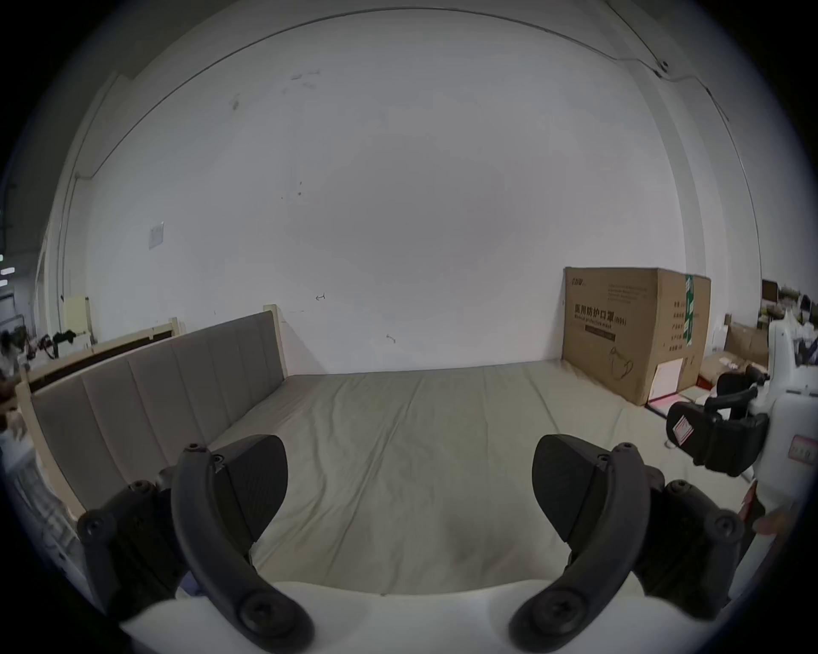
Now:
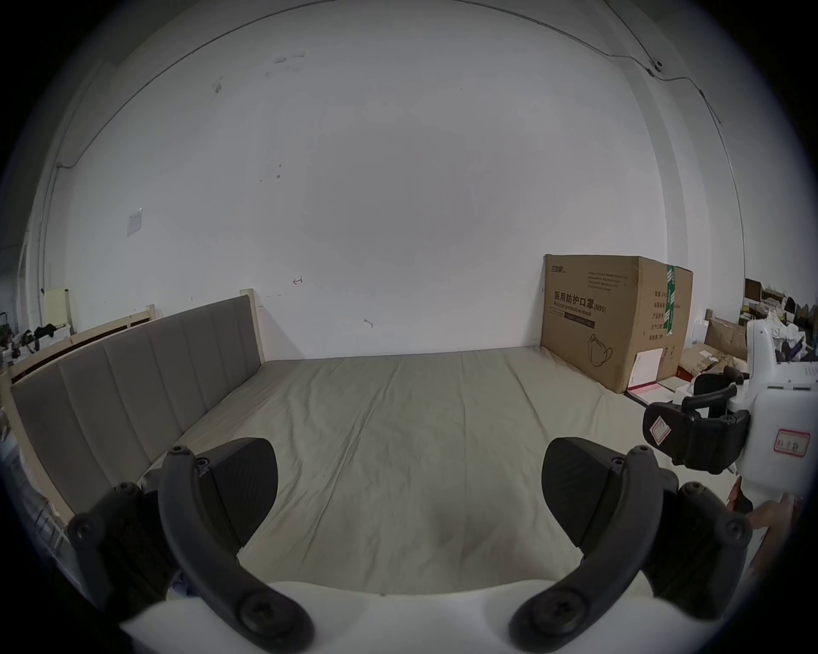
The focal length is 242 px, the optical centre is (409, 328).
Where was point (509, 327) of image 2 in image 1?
[530, 341]
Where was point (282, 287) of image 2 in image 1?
[305, 303]
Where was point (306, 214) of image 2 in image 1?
[327, 232]
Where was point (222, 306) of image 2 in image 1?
[246, 322]
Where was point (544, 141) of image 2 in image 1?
[559, 151]
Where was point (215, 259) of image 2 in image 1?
[238, 275]
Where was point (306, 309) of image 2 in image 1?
[328, 325]
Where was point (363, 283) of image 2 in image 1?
[385, 299]
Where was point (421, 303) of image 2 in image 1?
[443, 319]
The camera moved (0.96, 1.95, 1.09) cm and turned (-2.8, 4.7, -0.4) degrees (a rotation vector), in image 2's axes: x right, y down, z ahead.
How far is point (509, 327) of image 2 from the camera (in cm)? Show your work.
In image 1: (530, 341)
Lens distortion: too large to triangulate
Depth by eye: about 119.8 cm
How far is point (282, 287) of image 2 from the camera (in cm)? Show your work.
In image 1: (305, 303)
Lens distortion: too large to triangulate
Depth by eye: about 106.7 cm
